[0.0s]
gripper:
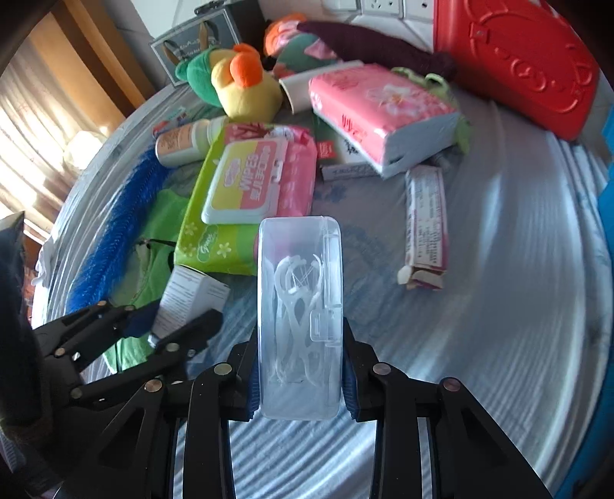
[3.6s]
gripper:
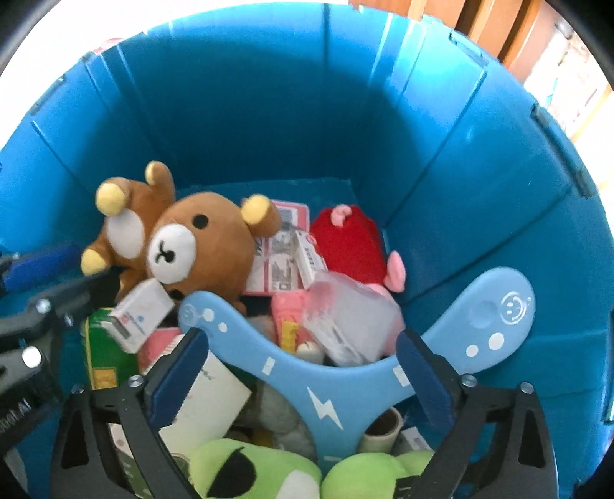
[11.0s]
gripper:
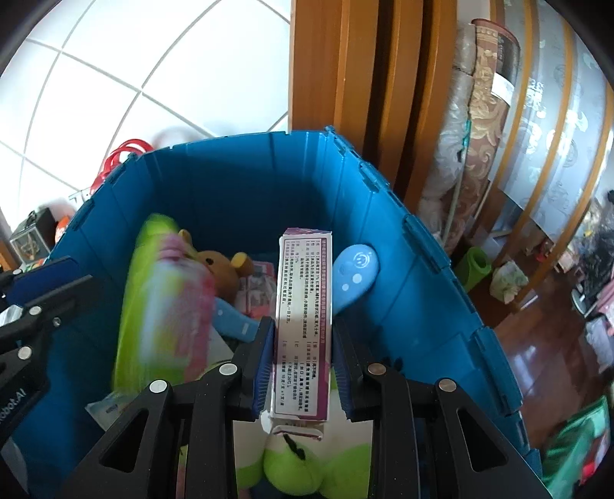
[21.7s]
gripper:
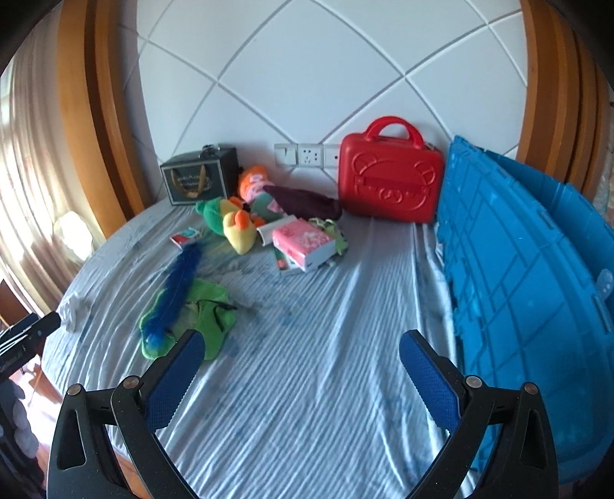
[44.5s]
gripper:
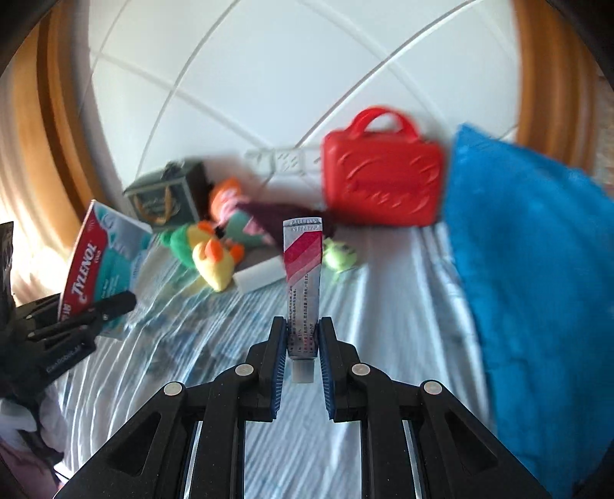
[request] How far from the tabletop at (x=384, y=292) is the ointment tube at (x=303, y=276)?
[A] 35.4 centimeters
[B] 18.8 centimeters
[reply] A
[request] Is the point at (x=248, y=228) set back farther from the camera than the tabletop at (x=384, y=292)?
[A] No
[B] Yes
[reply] B
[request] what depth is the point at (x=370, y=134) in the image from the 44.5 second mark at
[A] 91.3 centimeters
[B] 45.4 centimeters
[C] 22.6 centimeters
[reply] B
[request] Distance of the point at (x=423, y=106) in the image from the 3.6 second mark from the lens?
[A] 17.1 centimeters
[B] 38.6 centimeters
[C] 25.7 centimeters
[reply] A
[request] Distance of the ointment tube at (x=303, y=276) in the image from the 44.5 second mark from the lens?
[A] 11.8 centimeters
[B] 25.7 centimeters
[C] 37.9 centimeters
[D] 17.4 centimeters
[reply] A
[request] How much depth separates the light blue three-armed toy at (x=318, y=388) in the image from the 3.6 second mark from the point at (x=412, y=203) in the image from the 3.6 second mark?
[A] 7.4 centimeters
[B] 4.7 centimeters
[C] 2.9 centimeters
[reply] A
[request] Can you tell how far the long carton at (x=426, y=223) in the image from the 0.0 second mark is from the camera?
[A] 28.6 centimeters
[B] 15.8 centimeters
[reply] B
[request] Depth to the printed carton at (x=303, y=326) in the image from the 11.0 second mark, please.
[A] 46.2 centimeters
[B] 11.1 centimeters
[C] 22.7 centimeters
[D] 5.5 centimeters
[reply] B
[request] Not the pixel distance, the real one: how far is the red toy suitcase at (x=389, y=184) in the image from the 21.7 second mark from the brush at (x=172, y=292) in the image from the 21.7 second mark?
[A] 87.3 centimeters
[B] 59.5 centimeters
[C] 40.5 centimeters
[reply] B
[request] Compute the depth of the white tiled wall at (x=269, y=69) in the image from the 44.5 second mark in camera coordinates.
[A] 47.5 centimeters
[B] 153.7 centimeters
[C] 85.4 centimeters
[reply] A
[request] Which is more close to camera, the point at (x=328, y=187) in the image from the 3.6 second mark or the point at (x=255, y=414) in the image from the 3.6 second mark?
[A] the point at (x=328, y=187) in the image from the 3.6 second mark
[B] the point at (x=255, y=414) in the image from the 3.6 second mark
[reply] B
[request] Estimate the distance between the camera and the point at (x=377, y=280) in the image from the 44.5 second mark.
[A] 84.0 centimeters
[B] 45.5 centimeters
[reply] B
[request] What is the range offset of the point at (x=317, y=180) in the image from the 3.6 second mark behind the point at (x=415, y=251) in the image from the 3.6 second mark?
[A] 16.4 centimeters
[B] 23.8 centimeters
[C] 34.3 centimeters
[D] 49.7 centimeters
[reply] A
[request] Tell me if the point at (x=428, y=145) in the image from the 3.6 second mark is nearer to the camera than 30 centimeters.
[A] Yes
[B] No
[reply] A
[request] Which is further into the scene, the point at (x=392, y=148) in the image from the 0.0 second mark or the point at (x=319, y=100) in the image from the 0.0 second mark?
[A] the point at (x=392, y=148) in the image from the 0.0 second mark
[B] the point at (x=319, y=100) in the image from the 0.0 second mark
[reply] B
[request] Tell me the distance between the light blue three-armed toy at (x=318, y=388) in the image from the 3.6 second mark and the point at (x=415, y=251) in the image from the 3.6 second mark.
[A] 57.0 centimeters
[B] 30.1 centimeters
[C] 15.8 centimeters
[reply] C
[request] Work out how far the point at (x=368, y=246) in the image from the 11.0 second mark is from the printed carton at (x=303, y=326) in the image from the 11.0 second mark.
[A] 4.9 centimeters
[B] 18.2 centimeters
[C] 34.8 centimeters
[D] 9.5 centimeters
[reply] B
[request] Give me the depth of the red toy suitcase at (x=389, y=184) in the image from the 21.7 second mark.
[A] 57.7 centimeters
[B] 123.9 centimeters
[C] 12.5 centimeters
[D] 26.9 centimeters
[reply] A
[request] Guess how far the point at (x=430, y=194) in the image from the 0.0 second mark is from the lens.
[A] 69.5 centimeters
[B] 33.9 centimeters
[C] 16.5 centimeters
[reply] C
